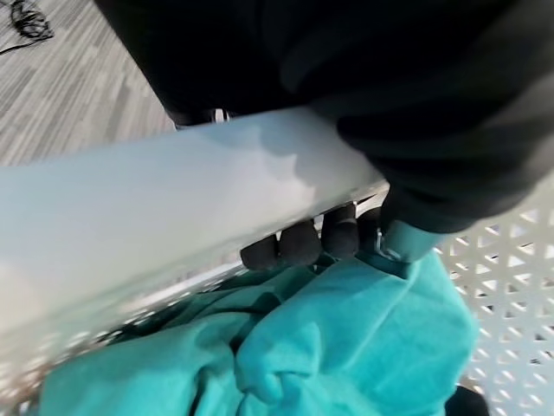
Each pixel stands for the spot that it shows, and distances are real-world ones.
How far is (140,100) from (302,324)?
1.118m

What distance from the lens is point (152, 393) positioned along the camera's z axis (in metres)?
0.108

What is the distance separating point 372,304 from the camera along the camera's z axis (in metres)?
0.122

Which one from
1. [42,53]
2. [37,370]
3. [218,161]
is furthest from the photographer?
[42,53]

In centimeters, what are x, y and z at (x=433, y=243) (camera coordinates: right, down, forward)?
(5.7, 0.8, 10.3)

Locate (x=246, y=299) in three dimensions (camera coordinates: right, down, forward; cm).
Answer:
(-2.1, 4.2, 15.0)

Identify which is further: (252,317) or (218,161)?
(252,317)

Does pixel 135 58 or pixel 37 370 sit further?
pixel 37 370

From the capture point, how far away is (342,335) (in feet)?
0.396

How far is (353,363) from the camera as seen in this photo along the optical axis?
125 millimetres

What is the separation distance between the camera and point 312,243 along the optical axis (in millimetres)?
101

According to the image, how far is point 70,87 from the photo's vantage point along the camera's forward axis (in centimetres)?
80.7

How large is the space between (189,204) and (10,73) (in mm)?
1040

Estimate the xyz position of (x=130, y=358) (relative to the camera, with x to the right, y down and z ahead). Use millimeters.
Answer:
(-66, 58, 117)

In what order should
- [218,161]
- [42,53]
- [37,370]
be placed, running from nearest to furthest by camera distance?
[218,161]
[37,370]
[42,53]

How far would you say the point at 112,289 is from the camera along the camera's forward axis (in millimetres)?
56

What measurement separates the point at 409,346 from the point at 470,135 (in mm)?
111

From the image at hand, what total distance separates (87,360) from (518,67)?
17.0cm

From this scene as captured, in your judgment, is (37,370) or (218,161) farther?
(37,370)

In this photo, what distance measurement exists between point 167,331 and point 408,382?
0.116 metres

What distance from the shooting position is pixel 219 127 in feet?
0.204

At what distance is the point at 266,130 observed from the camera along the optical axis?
6.6 cm

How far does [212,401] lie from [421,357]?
0.320 ft
